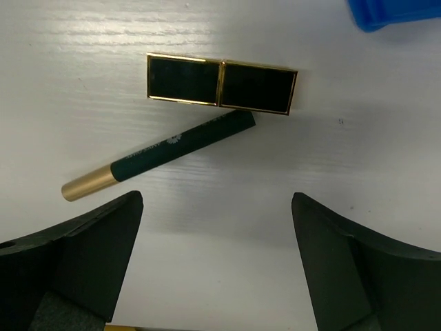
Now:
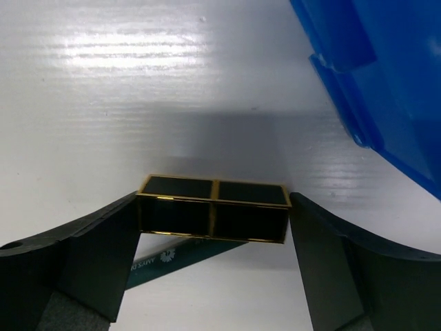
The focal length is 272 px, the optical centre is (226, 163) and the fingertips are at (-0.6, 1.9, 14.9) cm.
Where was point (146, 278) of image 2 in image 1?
[152, 164]
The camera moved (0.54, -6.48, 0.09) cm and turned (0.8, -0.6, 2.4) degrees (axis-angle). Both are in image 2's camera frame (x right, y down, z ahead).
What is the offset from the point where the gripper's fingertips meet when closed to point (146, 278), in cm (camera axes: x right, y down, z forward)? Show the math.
Match in image 1: (152, 164)
Lens distortion: small
With the camera's turn undone = (152, 164) rotated by (-0.8, 0.6, -2.4) degrees = (155, 171)
Parallax in y = 171 - 278 = -107 px
Pixels from centre = 171 - 163 = 8 px
Depth = (focal length * move down - pixels from centre * move ahead) / parallax = (272 * (-6.48) - 8 * 0.09) / (-107) = (-1762.56 - 0.72) / (-107) = -1763.28 / (-107) = 16.5 cm
Right of the camera = (x - centre x) * depth / focal length = (146 - 226) * 16.5 / 272 = -4.9 cm
Down from the camera = (y - centre y) * depth / focal length = (278 - 163) * 16.5 / 272 = 7.0 cm
From the fingertips = (right, down, depth) - fingertips = (-4.9, 7.0, 16.5) - (-0.6, 1.9, 14.9) = (-4.3, 5.1, 1.6) cm
If I closed now, would that point be between the fingertips? no
